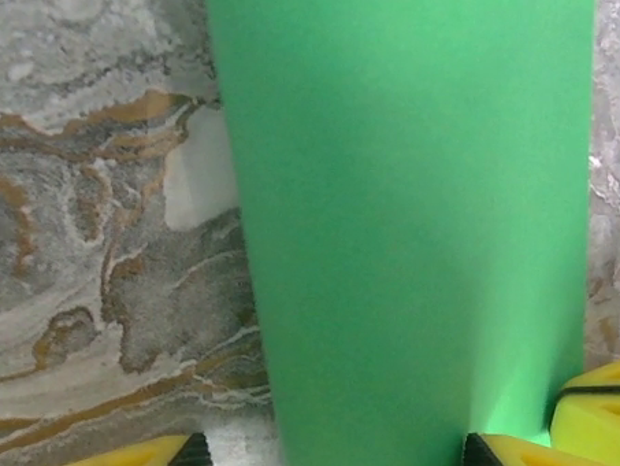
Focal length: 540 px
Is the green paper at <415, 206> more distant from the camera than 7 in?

no

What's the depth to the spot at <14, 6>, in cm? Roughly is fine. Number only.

7

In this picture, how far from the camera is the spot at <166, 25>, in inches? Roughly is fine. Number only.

3

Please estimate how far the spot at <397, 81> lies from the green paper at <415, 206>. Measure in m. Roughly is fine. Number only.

0.02

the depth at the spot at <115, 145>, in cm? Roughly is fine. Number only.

8

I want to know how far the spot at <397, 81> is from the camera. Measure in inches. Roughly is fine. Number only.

3

